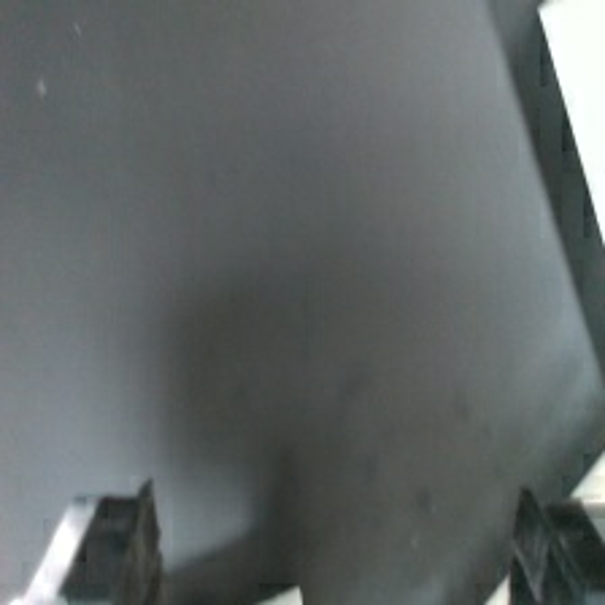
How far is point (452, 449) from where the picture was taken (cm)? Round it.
23 cm
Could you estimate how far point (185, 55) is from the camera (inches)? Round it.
7 in
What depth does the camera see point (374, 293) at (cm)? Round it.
21 cm
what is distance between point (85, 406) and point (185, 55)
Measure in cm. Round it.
10 cm
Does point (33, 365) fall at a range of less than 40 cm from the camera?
yes
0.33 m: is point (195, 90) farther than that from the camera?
no
